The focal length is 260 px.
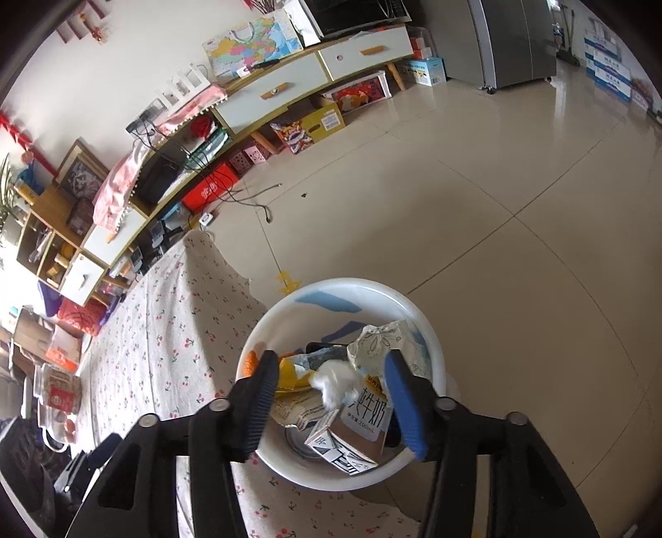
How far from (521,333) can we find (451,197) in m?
0.40

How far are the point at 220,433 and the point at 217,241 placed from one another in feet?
3.16

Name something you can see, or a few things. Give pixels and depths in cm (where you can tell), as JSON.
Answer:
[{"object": "white tissue wad", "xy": [334, 383]}, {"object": "white round bin", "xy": [435, 352], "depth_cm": 17.8}, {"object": "milk carton", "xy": [364, 422], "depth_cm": 16.9}, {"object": "long low cabinet", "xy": [290, 91], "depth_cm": 80.6}]

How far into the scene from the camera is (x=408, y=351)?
178mm

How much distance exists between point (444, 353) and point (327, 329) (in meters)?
0.28

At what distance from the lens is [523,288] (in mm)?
435

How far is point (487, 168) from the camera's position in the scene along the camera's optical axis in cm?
60.0

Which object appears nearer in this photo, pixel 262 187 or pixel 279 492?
pixel 279 492

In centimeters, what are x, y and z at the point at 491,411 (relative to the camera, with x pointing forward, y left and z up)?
(36.7, -29.3, -22.2)

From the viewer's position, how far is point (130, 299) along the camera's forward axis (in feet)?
1.24

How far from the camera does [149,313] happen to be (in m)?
0.32

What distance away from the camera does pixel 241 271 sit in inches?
30.03

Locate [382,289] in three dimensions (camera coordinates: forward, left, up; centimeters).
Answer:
(21.9, -4.3, 0.1)

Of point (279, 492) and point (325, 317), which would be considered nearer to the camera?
point (279, 492)

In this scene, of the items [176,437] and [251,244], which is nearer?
[176,437]

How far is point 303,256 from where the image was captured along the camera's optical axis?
2.269 ft

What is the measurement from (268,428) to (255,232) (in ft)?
2.39

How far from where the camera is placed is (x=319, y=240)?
69.6cm
